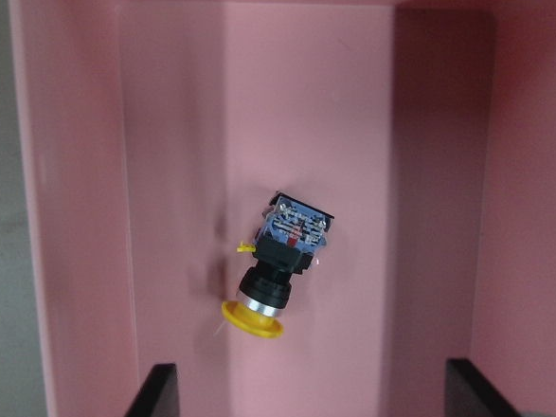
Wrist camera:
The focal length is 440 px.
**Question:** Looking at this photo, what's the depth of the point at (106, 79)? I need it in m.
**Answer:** 0.23 m.

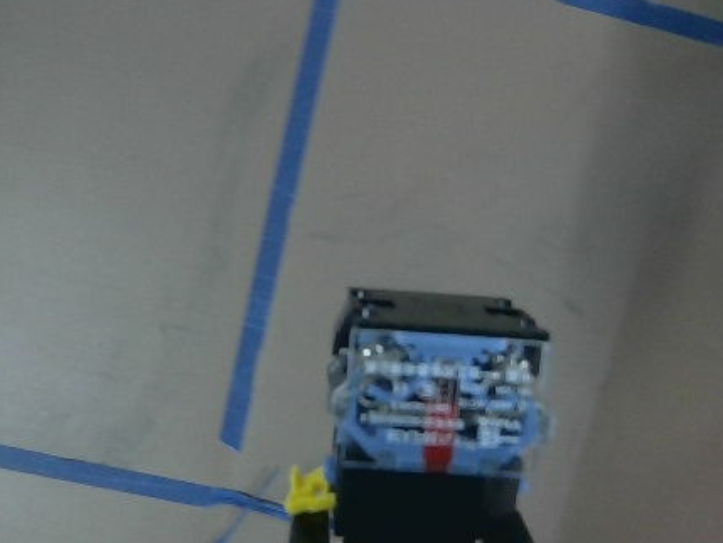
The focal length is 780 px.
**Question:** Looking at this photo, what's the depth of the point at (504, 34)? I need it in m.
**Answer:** 0.31 m.

